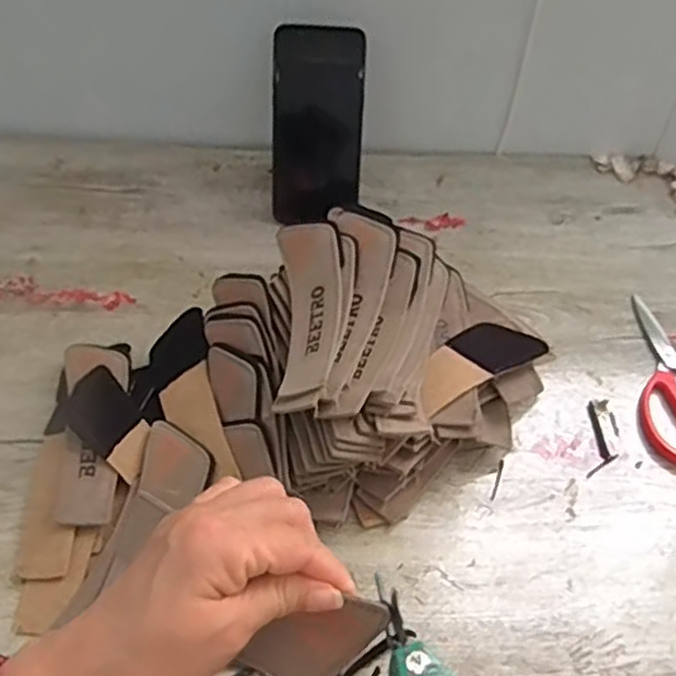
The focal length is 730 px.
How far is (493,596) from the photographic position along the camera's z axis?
19.26 inches

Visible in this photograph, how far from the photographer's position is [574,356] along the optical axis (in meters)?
0.65

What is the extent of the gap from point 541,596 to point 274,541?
281 millimetres

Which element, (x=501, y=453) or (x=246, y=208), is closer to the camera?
(x=501, y=453)

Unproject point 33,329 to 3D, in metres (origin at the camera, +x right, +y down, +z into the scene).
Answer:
(-0.261, -0.004, 0.637)

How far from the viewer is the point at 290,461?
504 millimetres

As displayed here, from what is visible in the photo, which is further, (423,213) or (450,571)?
(423,213)

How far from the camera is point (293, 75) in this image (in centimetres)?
72.0

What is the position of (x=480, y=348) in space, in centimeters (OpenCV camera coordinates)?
(11.0, 1.1, 57.0)

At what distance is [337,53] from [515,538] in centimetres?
46.4

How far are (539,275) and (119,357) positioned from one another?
15.70 inches

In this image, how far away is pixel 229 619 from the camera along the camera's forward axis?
26.9 cm

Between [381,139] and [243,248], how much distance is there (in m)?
0.23

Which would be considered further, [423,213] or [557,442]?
[423,213]

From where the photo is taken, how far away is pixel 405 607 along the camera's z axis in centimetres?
48.0

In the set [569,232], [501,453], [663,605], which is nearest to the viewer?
[663,605]

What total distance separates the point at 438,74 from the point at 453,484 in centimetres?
45.0

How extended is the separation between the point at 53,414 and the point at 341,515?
0.24 meters

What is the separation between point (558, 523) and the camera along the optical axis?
534mm

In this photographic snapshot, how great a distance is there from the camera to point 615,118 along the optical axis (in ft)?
2.73

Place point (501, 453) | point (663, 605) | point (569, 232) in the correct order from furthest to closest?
point (569, 232) → point (501, 453) → point (663, 605)

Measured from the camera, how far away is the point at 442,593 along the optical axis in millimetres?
489

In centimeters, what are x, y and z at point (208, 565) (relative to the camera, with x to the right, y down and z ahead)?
(-5.0, 8.8, 27.2)
